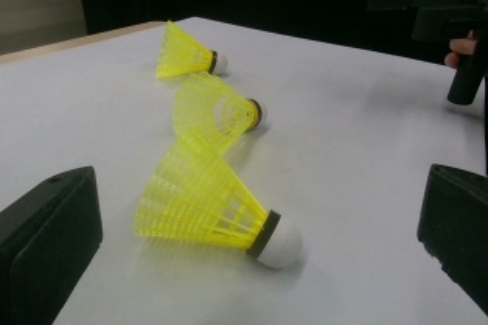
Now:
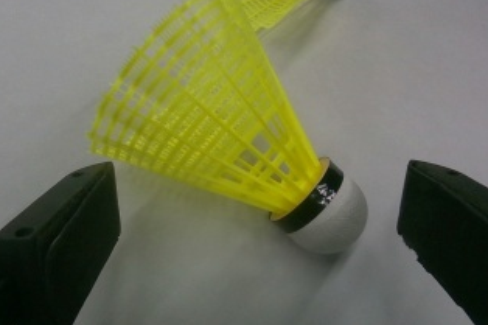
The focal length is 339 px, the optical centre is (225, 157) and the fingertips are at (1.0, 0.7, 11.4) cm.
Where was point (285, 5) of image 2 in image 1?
[227, 143]
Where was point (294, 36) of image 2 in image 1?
[239, 158]
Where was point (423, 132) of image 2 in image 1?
[330, 196]
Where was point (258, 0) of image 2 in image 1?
[212, 143]
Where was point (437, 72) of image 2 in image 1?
[330, 164]
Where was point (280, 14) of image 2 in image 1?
[225, 148]
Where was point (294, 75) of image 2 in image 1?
[244, 178]
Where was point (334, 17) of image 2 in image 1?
[261, 145]
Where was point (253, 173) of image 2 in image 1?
[227, 231]
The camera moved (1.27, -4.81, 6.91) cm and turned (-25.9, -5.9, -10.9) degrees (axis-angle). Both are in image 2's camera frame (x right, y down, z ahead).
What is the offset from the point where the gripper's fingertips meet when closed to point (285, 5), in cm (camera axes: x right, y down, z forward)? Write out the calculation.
Match in image 1: (227, 143)
Lens distortion: small
Corrected for the turn = (227, 143) rotated by (25.9, 5.9, 10.9) degrees = (284, -21)
Disparity in y = -21 - 5 = -26 px
Pixels from centre = -21 - 157 = -178 px
Depth = (focal length · move down - pixels from centre · move ahead) / disparity = (339 · (-4.81) - (-178) · 6.91) / (-26) = (-1630.59 - (-1229.98)) / (-26) = -400.61 / (-26) = 15.4 cm
Right of the camera = (x - centre x) · depth / focal length = (285 - 225) · 15.4 / 339 = 2.7 cm
Down from the camera = (y - centre y) · depth / focal length = (5 - 157) · 15.4 / 339 = -6.9 cm
Offset = (right, down, depth) - fingertips = (2.7, -6.9, 15.4) - (1.0, 0.7, 11.4) = (1.7, -7.6, 4.0) cm
Between the fingers? no
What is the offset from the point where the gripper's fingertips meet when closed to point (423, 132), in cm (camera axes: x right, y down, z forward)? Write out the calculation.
Match in image 1: (330, 196)
Lens distortion: small
Corrected for the turn = (330, 196) rotated by (25.9, 5.9, 10.9) degrees = (380, 63)
Disparity in y = 63 - 132 = -69 px
Pixels from centre = 63 - 157 = -94 px
Depth = (focal length · move down - pixels from centre · move ahead) / disparity = (339 · (-4.81) - (-94) · 6.91) / (-69) = (-1630.59 - (-649.54)) / (-69) = -981.05 / (-69) = 14.2 cm
Right of the camera = (x - centre x) · depth / focal length = (423 - 225) · 14.2 / 339 = 8.3 cm
Down from the camera = (y - centre y) · depth / focal length = (132 - 157) · 14.2 / 339 = -1.0 cm
Offset = (right, down, depth) - fingertips = (8.3, -1.0, 14.2) - (1.0, 0.7, 11.4) = (7.3, -1.7, 2.8) cm
Between the fingers? no
